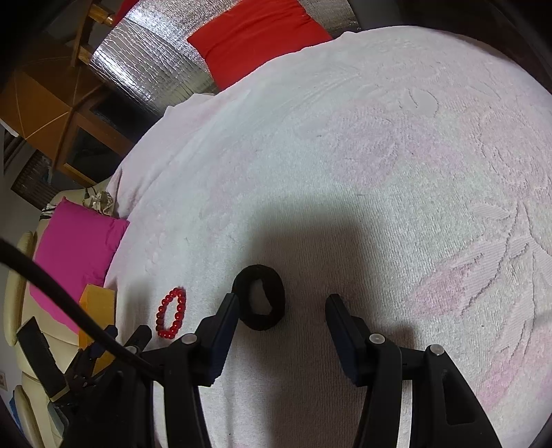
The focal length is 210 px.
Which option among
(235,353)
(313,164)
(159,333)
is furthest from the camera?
(159,333)

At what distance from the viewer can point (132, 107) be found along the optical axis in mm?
668

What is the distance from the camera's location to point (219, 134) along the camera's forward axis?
0.318 metres

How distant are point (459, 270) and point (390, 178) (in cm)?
7.8

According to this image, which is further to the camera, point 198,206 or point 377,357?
point 198,206

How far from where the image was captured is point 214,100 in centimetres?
42.5

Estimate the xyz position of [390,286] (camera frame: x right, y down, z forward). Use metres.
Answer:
(0.062, 0.025, 0.107)

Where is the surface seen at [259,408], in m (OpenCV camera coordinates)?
(-0.014, 0.117, 0.115)

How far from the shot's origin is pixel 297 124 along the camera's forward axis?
209 mm

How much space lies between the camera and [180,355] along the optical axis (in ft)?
0.217

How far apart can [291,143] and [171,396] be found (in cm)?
22.0

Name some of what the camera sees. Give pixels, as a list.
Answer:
- black ring-shaped band (259, 298)

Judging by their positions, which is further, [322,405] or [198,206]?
[198,206]

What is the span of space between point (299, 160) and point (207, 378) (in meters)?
0.181

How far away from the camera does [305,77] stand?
0.265 metres

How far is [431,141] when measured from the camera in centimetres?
12.2

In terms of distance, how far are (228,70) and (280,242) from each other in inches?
25.93

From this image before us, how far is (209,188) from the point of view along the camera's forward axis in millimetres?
252
